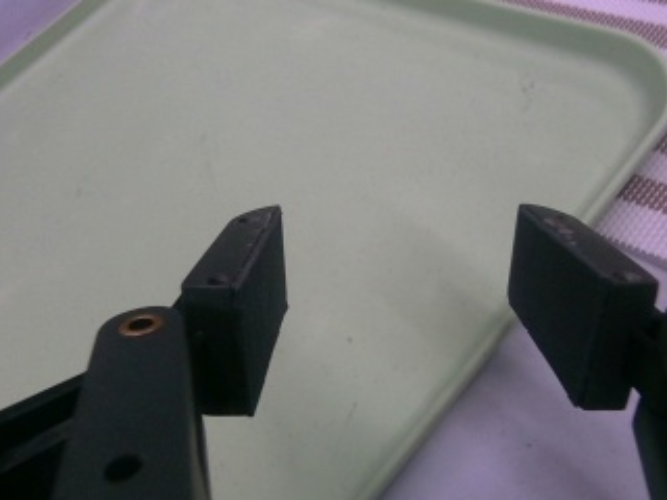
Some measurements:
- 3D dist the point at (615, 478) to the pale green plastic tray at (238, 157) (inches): 7.1
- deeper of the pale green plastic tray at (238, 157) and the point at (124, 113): point at (124, 113)
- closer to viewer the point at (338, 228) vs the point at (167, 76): point at (338, 228)
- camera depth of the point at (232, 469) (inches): 5.3
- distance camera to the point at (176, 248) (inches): 7.5
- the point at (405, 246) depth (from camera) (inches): 6.0
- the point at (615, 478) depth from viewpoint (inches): 4.0
